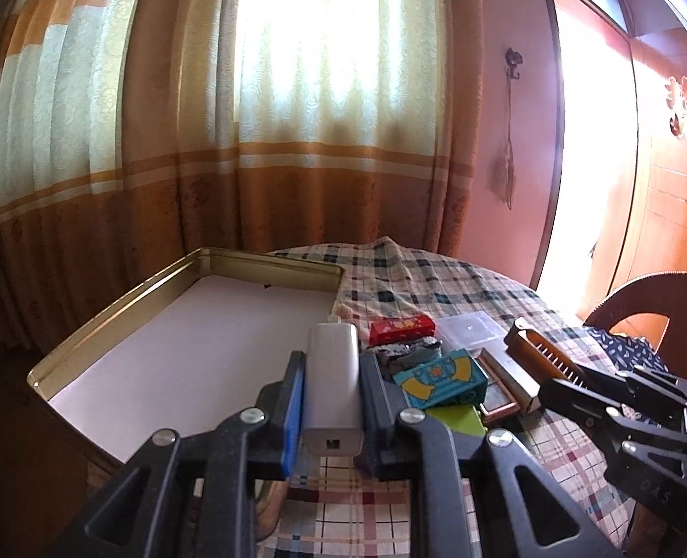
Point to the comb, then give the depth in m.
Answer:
(546, 357), 0.133 m

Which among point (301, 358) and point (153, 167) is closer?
point (301, 358)

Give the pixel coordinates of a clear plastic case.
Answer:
[472, 330]

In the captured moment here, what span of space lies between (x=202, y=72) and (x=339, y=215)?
0.55 metres

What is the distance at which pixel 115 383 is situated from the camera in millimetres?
175

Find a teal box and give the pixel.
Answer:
(441, 383)

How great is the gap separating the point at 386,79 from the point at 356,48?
0.394ft

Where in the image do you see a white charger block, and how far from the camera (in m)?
(331,380), 0.098 m

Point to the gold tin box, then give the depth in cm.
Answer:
(115, 304), 20.8 cm

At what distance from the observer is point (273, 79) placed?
0.59 m

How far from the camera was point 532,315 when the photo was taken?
1.113 feet

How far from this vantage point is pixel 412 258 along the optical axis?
0.49 meters

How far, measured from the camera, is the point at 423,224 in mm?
761

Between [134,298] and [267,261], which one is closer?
[134,298]

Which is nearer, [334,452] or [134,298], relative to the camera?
[334,452]

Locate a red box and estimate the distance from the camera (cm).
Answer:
(402, 330), 26.4 cm

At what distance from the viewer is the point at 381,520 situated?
126mm

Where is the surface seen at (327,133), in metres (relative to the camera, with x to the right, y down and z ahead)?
(-0.037, -0.367, 0.671)

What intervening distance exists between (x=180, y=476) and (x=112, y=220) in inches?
34.96

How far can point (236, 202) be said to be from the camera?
0.70 metres

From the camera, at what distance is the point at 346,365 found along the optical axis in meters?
0.10

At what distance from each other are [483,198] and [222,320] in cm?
89.2

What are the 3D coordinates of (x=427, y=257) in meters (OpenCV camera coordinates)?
(0.148, -0.039, 0.501)
